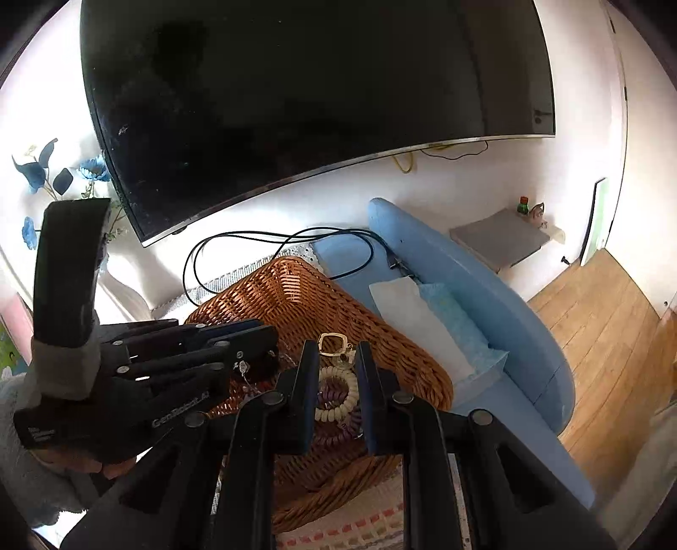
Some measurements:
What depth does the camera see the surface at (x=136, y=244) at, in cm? 37.6 cm
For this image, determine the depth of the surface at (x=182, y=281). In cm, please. 45.2 cm
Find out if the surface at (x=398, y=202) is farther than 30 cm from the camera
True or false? true
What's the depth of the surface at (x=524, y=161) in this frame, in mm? 580 mm
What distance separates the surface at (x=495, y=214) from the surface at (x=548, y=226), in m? 0.238 m
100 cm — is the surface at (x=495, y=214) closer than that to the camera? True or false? true
